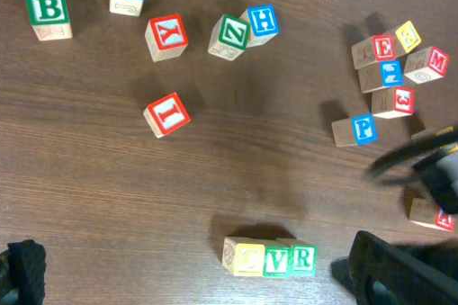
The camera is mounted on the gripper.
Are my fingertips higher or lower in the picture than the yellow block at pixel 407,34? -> The fingertips are lower in the picture.
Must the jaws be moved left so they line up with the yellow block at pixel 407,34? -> no
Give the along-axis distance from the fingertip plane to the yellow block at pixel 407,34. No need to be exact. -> About 31 centimeters along the axis.
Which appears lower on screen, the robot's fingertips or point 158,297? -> Point 158,297 is lower in the image.
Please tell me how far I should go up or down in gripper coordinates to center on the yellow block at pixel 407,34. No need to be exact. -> You'd move 5 centimeters up.
